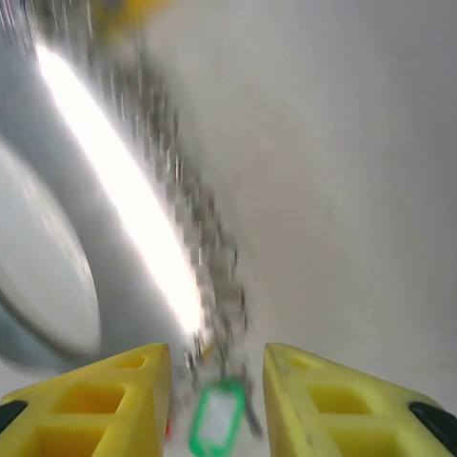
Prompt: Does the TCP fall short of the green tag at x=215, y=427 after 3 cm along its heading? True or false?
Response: true

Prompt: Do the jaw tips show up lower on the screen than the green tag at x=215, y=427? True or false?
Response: false

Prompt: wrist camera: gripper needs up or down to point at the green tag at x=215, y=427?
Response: down

